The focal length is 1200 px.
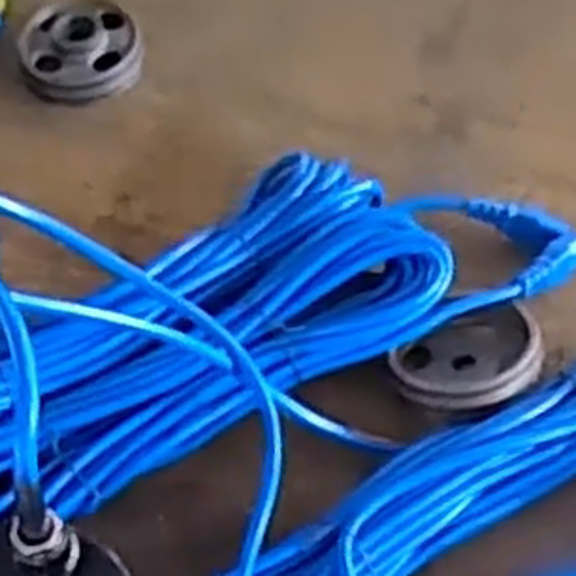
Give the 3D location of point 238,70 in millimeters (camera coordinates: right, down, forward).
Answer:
(-38, -162, 916)

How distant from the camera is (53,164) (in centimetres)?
84.5

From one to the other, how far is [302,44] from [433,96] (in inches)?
4.50

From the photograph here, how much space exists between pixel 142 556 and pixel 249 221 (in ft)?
0.711

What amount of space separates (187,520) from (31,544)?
340mm

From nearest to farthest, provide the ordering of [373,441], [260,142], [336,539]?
[336,539] < [373,441] < [260,142]

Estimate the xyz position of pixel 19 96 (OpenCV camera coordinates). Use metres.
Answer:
(-0.196, -0.139, 0.889)

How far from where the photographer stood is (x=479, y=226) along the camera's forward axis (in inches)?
30.95

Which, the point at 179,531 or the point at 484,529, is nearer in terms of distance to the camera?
the point at 484,529

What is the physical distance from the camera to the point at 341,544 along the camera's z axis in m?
0.609

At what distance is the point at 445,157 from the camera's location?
0.849m

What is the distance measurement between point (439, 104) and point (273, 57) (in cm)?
13.4

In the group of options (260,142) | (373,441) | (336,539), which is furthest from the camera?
(260,142)

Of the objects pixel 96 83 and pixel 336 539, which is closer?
pixel 336 539

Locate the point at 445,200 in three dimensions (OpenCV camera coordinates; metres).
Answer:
(0.101, -0.056, 0.783)

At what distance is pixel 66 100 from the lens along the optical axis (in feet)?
2.921

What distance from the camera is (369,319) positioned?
2.347 feet

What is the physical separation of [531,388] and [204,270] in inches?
8.03

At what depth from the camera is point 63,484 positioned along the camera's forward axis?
2.151 feet

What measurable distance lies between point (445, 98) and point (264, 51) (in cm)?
14.2

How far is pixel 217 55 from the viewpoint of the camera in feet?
3.041

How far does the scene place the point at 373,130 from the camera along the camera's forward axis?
2.863ft

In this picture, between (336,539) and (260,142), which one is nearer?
(336,539)
